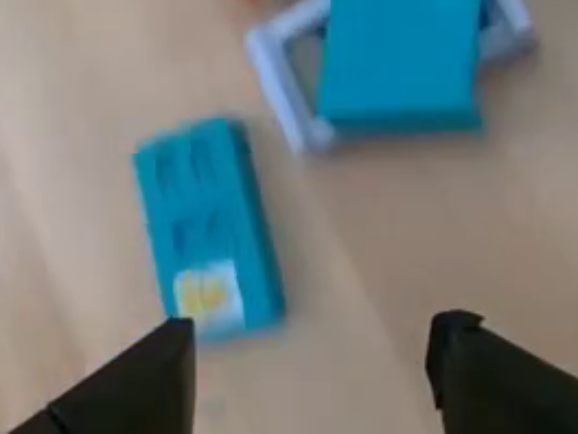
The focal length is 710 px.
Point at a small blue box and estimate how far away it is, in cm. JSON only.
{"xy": [200, 189], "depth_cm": 19.0}
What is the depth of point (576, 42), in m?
0.159
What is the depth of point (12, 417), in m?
0.238
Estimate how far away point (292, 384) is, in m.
0.191
